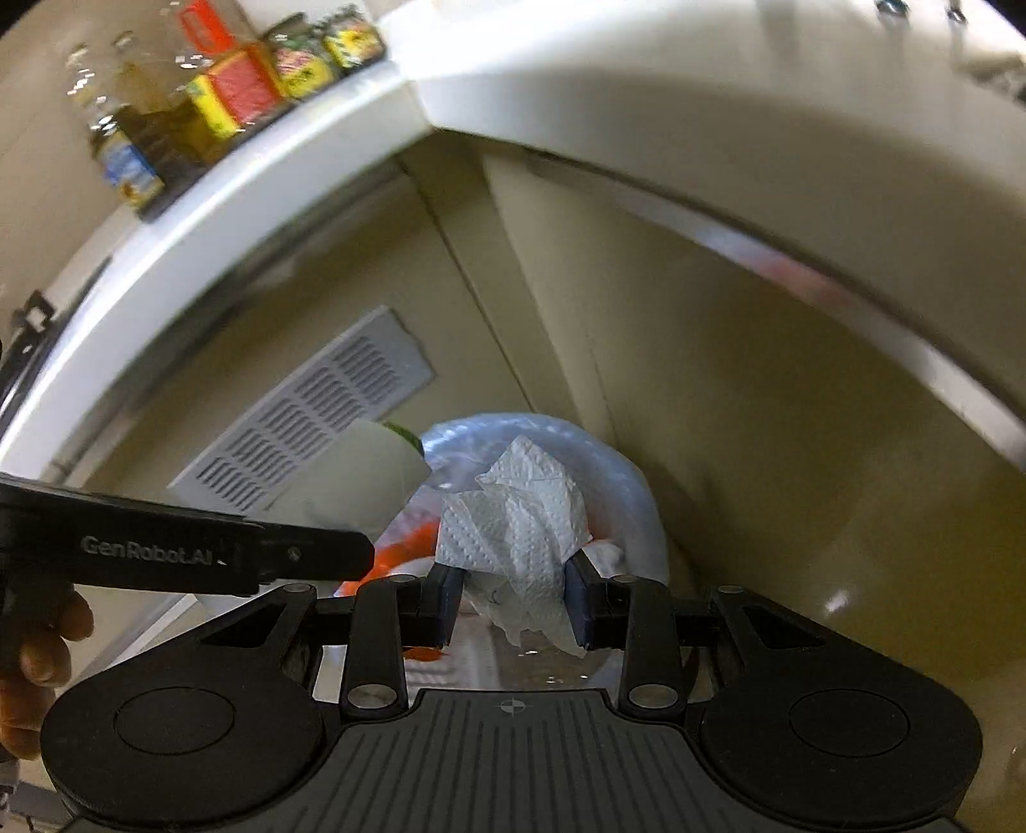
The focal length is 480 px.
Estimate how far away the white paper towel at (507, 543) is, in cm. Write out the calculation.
True size ≈ 3.8 cm
Edges: (438, 540), (580, 547)
Apparent size = sqrt((580 - 438)^2 + (547 - 540)^2) = 142 px
Distance = focal length * true size / apparent size = 480 * 3.8 / 142 = 12.8 cm
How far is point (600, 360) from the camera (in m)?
0.341
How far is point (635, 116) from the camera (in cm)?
10.6
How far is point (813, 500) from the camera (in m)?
0.183
